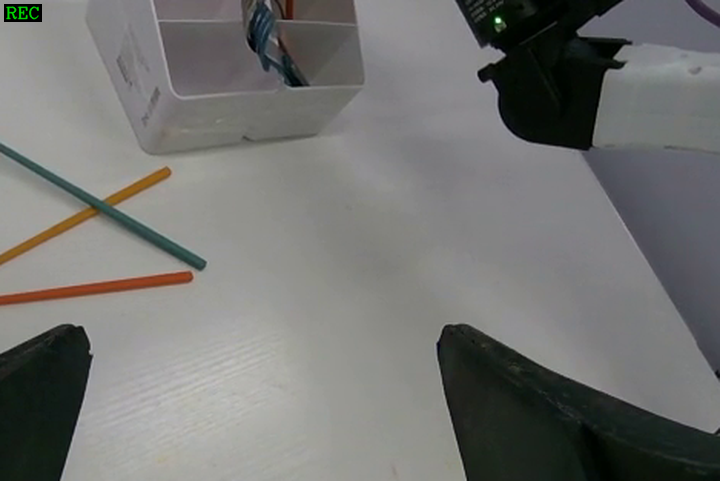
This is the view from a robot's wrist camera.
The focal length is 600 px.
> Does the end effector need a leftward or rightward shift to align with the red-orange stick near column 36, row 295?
left
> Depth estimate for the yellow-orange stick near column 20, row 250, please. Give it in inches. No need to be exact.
15
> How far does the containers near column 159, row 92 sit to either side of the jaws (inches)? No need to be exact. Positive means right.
-3
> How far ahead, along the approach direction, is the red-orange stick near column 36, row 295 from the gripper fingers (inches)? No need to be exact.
5
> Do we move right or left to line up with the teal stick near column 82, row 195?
left
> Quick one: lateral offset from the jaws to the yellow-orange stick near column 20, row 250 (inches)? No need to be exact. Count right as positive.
-6
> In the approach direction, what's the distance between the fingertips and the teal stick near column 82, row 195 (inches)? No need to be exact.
8
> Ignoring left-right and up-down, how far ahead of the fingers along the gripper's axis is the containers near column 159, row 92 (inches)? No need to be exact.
11
